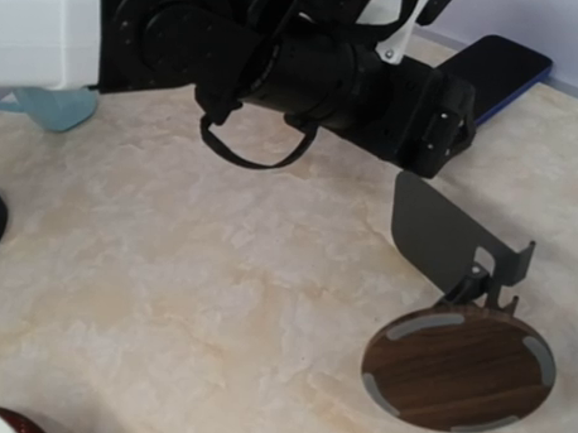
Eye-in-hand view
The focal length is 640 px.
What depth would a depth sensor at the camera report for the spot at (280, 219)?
approximately 46 cm
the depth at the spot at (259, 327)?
approximately 40 cm
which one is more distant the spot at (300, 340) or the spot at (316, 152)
the spot at (316, 152)
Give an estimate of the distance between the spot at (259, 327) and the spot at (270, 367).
approximately 3 cm
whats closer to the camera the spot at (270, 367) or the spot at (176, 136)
the spot at (270, 367)
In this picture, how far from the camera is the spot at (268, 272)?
approximately 43 cm
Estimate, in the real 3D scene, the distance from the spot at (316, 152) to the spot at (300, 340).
approximately 17 cm
